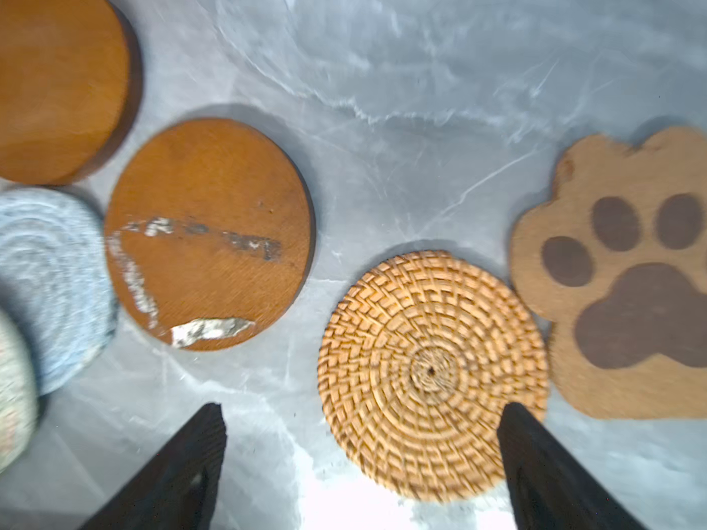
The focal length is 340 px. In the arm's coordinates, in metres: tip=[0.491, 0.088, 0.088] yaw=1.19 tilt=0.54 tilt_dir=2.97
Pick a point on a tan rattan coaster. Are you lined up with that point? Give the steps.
Tan rattan coaster: pixel (434, 344)
Where the gripper would land: (381, 348)
Error right in the image ≈ 0.025 m
Error up in the image ≈ 0.002 m
Image right, in the arm's axes = (cos(yaw), sin(yaw)) = (cos(1.19), sin(1.19)) = (0.372, 0.928)
Image up, in the arm's axes = (-sin(yaw), cos(yaw)) = (-0.928, 0.372)
Move = error right × image right + error up × image up = 0.025 × (0.372, 0.928) + 0.002 × (-0.928, 0.372) = (0.007, 0.024) m
New position = tip + move = (0.491, 0.088) + (0.007, 0.024) = (0.498, 0.112) m
Length of the move = √(0.007² + 0.024²) = 0.025 m
Lined up (within 0.02 m)? 0.025 ≥ 0.02, so no
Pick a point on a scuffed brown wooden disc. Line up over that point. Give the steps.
Scuffed brown wooden disc: pixel (208, 216)
Where the gripper would land: (381, 348)
Error right in the image ≈ -0.086 m
Error up in the image ≈ 0.061 m
Image right, in the arm's axes = (cos(yaw), sin(yaw)) = (cos(1.19), sin(1.19)) = (0.372, 0.928)
Image up, in the arm's axes = (-sin(yaw), cos(yaw)) = (-0.928, 0.372)
Move = error right × image right + error up × image up = -0.086 × (0.372, 0.928) + 0.061 × (-0.928, 0.372) = (-0.089, -0.057) m
New position = tip + move = (0.491, 0.088) + (-0.089, -0.057) = (0.402, 0.031) m
Length of the move = √((-0.089)² + (-0.057)²) = 0.106 m
Lined up before the move (within 0.02 m)? 0.106 ≥ 0.02, so no
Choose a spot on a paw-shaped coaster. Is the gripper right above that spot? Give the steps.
Paw-shaped coaster: pixel (652, 260)
Where the gripper would land: (381, 348)
Error right in the image ≈ 0.122 m
Error up in the image ≈ 0.040 m
Image right, in the arm's axes = (cos(yaw), sin(yaw)) = (cos(1.19), sin(1.19)) = (0.372, 0.928)
Image up, in the arm's axes = (-sin(yaw), cos(yaw)) = (-0.928, 0.372)
Move = error right × image right + error up × image up = 0.122 × (0.372, 0.928) + 0.040 × (-0.928, 0.372) = (0.008, 0.128) m
New position = tip + move = (0.491, 0.088) + (0.008, 0.128) = (0.499, 0.216) m
Length of the move = √(0.008² + 0.128²) = 0.128 m
Lined up (within 0.02 m)? 0.128 ≥ 0.02, so no
